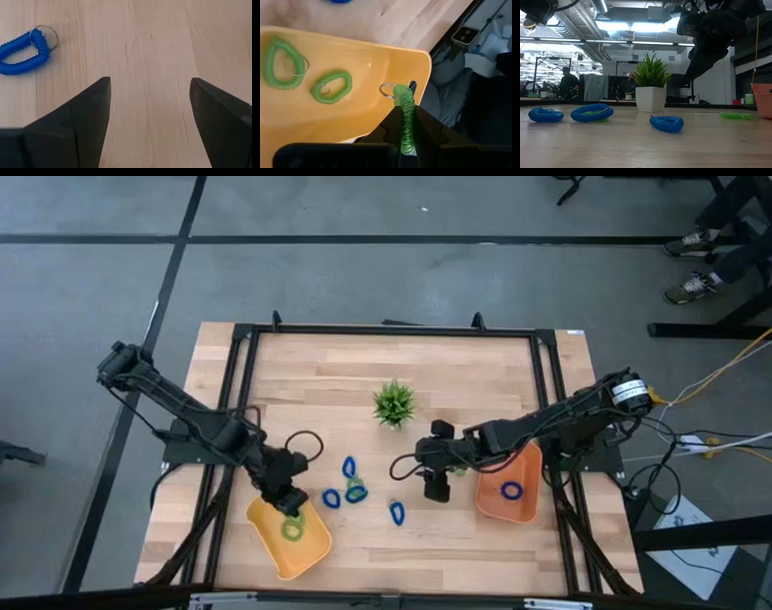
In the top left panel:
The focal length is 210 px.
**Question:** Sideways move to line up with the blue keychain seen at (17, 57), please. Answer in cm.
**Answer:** 11.3 cm left, roughly.

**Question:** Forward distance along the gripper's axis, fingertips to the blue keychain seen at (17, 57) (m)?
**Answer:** Around 0.080 m to go.

